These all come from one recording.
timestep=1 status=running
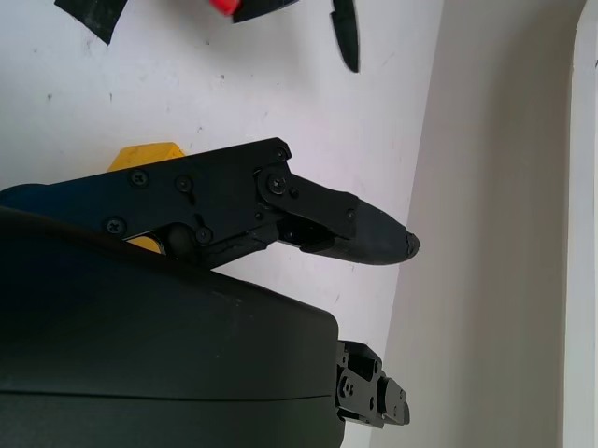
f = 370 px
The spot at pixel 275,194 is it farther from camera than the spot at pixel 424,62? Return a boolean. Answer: false
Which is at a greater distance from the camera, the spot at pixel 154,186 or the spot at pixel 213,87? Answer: the spot at pixel 213,87
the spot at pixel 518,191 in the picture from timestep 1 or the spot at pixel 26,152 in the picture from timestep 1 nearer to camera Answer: the spot at pixel 26,152 in the picture from timestep 1
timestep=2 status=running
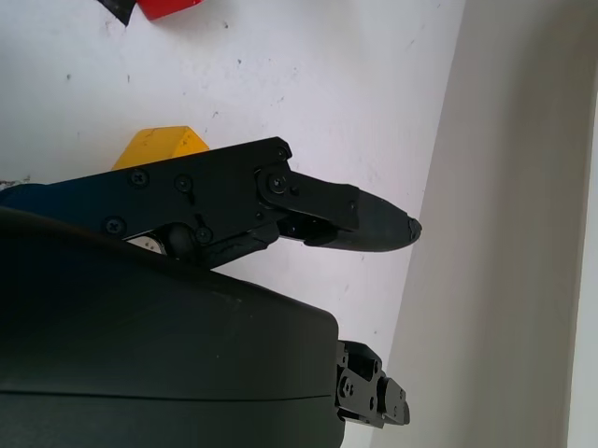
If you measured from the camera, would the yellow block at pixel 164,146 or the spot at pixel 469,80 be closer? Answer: the yellow block at pixel 164,146
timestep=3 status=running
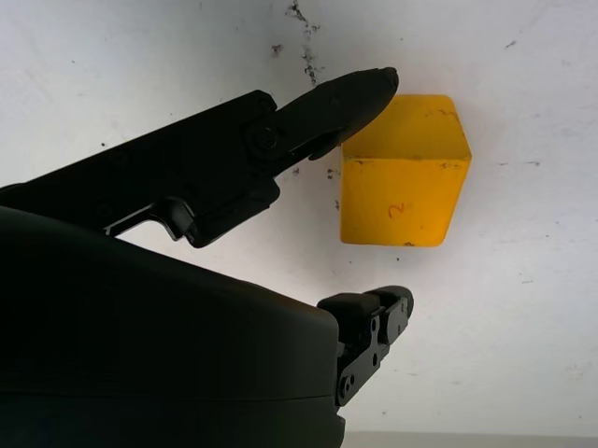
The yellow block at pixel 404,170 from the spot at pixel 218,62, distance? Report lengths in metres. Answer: 0.094 metres
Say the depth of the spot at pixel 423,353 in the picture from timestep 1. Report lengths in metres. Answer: 0.628 metres
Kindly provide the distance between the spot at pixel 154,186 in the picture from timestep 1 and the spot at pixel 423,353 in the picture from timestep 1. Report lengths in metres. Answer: 0.641 metres
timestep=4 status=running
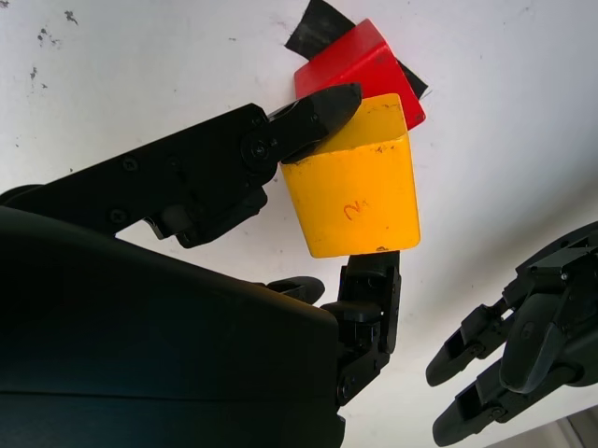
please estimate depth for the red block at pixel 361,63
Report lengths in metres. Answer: 0.165 metres
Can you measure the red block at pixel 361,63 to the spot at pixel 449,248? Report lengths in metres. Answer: 0.212 metres
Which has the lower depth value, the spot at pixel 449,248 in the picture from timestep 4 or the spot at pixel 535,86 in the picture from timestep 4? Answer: the spot at pixel 535,86 in the picture from timestep 4
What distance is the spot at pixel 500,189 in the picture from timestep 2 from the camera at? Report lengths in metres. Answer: 0.666 metres
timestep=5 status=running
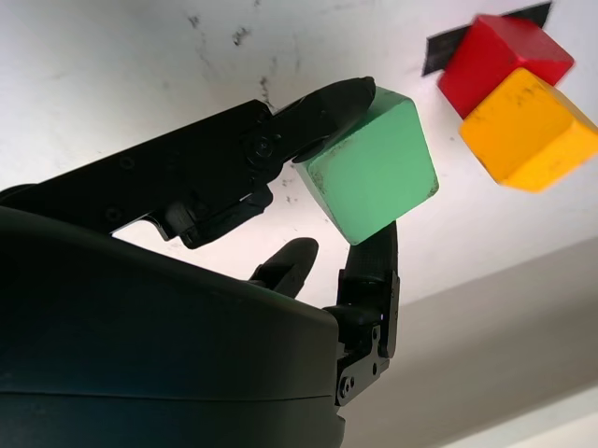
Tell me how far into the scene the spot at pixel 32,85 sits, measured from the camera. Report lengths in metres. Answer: 0.176 metres
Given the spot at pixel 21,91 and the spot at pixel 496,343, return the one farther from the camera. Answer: the spot at pixel 496,343
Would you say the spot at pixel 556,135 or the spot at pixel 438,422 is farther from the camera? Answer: the spot at pixel 438,422
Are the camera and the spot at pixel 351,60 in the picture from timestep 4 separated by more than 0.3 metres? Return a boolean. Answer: false
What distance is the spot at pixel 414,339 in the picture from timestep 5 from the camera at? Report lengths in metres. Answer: 0.737 metres
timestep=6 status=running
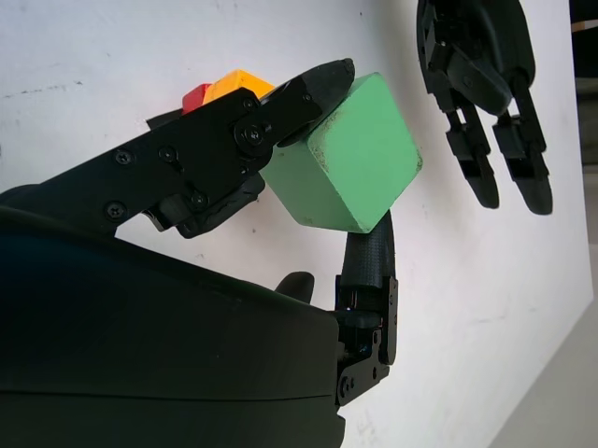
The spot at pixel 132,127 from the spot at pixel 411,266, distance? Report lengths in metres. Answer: 0.319 metres
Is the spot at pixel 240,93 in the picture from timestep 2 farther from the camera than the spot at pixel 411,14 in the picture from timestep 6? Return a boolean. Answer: false
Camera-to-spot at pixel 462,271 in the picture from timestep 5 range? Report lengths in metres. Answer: 0.685 metres
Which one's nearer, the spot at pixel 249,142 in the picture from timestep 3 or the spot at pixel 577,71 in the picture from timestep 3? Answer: the spot at pixel 249,142 in the picture from timestep 3
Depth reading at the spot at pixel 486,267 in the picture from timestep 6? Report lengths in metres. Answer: 0.518 metres
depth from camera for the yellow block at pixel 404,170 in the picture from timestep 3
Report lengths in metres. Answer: 0.136 metres
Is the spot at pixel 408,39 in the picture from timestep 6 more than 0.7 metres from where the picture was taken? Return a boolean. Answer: false
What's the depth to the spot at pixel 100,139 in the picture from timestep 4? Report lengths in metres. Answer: 0.237 metres
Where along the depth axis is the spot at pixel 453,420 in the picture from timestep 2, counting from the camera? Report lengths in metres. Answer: 0.585 metres
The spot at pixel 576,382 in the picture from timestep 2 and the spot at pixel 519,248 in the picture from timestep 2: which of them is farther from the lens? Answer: the spot at pixel 519,248 in the picture from timestep 2
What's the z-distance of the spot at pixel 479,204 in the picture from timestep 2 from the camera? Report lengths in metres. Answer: 0.671 metres
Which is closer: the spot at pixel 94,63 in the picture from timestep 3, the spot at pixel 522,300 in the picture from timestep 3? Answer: the spot at pixel 94,63 in the picture from timestep 3
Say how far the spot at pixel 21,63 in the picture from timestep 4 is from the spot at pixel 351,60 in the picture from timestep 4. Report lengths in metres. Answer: 0.183 metres
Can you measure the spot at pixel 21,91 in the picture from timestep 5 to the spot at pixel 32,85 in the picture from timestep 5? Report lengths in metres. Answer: 0.007 metres
